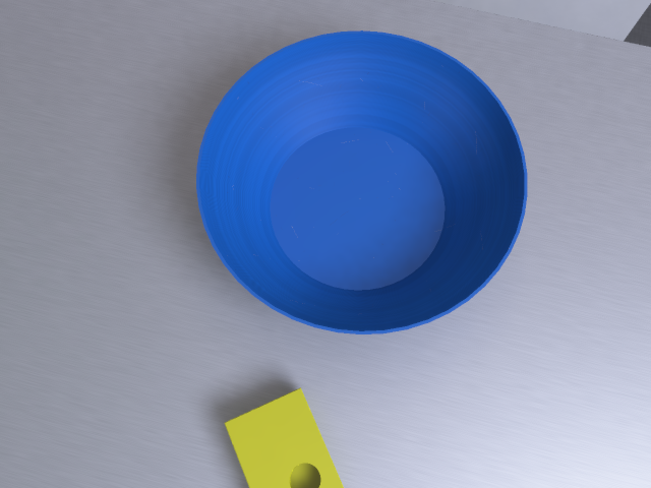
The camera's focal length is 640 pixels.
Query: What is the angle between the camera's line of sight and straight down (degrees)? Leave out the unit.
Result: 18
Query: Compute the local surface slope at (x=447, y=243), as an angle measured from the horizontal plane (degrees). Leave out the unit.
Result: 50
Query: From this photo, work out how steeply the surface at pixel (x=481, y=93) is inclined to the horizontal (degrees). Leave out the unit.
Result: 68
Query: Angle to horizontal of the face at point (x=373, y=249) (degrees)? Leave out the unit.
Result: 0
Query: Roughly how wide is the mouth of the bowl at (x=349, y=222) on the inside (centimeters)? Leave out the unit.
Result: 20
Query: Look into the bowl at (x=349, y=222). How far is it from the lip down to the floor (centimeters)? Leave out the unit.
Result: 6
